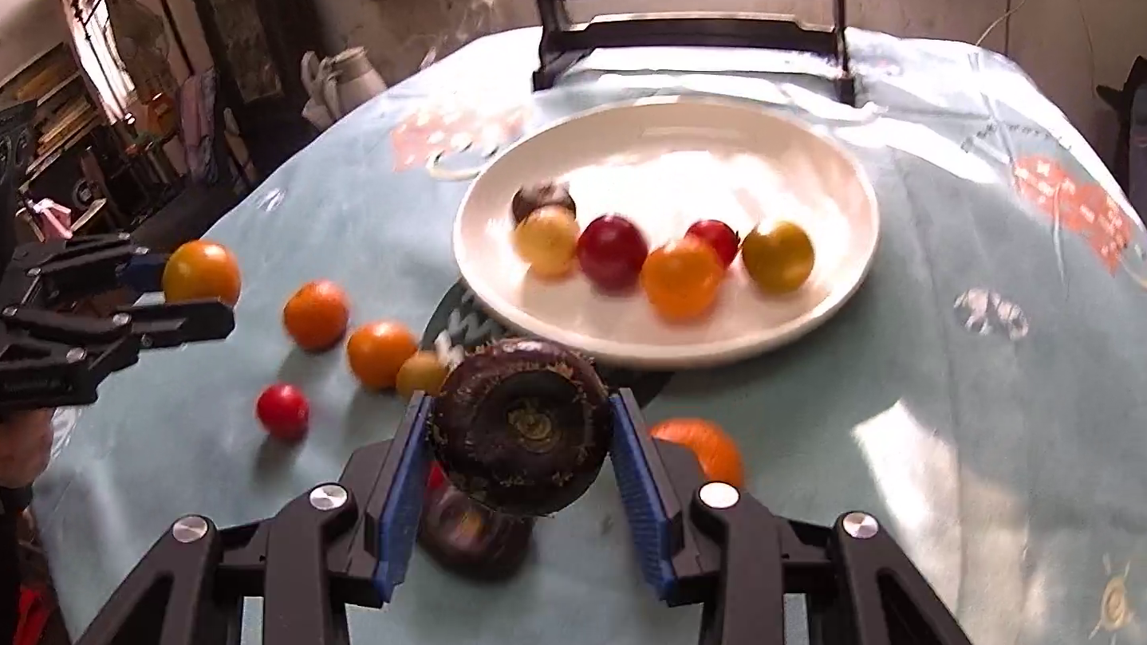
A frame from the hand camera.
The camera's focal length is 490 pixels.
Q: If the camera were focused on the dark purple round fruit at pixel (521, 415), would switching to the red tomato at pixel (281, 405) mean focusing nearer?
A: No.
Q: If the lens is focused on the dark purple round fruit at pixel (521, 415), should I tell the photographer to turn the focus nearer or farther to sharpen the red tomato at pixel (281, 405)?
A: Farther.
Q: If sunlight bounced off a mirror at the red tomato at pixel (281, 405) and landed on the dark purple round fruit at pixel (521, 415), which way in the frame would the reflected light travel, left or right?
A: Right.
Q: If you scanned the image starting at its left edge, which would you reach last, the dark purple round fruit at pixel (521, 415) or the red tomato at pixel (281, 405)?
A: The dark purple round fruit.
